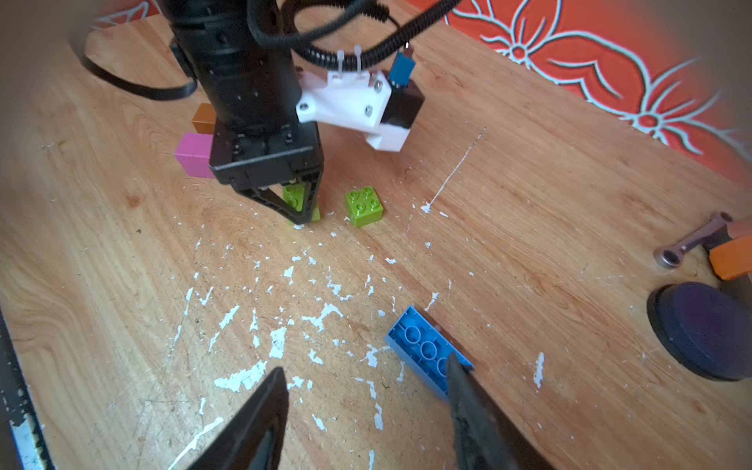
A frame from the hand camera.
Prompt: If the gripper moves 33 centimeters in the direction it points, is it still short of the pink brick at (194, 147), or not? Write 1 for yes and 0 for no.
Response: 0

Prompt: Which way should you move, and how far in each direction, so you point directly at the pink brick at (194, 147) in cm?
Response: left by 16.7 centimeters, up by 4.1 centimeters

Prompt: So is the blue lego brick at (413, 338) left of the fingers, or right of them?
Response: right

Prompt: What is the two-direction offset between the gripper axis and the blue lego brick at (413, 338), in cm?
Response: right by 3.7 centimeters, down by 8.7 centimeters

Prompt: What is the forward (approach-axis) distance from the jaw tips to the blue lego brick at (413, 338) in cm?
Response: 9.7 centimeters

